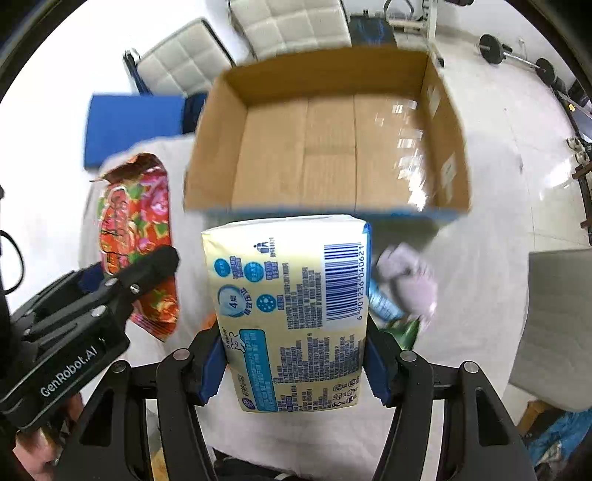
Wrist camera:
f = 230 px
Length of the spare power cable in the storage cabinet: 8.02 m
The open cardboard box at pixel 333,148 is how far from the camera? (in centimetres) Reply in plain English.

Looks like 31.2 centimeters.

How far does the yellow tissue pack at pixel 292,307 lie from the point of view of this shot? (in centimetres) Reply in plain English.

Depth: 8.2 centimeters.

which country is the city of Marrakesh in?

Morocco

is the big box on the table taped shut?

No, its top is open.

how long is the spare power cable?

8.02 m

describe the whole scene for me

Two black grippers are over a table with a pale cover, one holding a cream and blue package and the other near a red and green packet. An open box sits on the far side of the table with a few small items nearer the camera. Chairs stand around the table, and there's a barbell on the floor in the background.

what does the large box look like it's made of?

It looks like brown corrugated cardboard.

